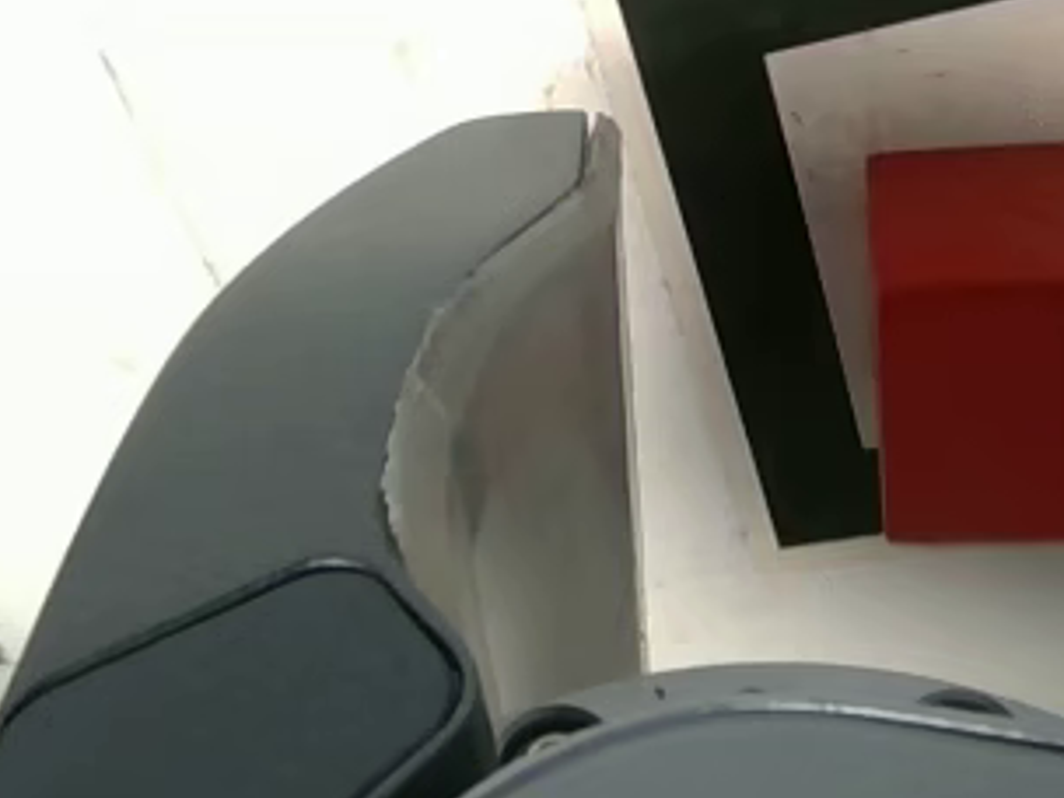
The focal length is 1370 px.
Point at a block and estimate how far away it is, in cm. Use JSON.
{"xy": [1044, 285], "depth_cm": 16.3}
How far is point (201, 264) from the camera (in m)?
0.22
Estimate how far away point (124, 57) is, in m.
0.21
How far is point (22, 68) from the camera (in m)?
0.21
